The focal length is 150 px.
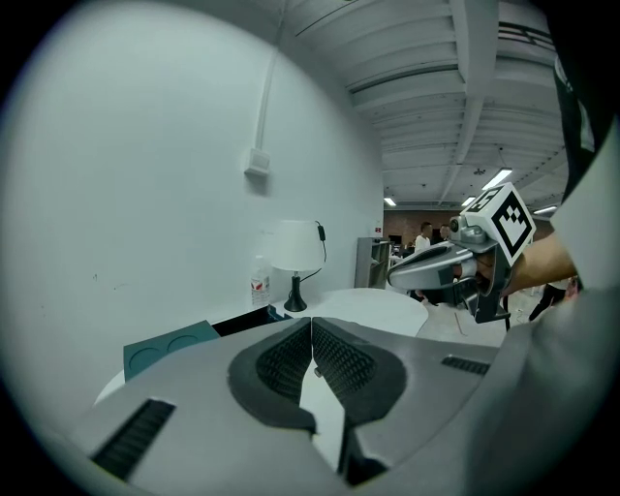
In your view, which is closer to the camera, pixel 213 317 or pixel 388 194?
pixel 213 317

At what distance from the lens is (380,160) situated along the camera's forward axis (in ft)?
5.83

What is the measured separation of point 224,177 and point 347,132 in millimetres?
1133

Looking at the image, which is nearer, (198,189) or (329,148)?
(198,189)

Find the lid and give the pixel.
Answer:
(170, 347)

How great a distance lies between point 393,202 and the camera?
4069mm

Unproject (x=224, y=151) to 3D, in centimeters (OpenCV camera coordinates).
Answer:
(-28.7, -32.9, 40.6)

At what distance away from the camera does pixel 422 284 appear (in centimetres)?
13.7

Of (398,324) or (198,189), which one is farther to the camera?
(398,324)

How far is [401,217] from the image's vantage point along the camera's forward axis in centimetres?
434.3

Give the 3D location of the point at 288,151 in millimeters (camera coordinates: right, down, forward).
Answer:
(-95, -452, 611)

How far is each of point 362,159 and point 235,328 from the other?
163.9cm

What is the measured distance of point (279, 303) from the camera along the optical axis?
62.3cm

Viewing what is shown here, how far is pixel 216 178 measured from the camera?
0.41 m

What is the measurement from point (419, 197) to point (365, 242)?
4275 mm

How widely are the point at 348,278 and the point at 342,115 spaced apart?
1.38 metres

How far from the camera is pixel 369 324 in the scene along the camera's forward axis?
47.7 cm

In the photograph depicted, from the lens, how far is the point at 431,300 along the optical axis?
15.1 centimetres
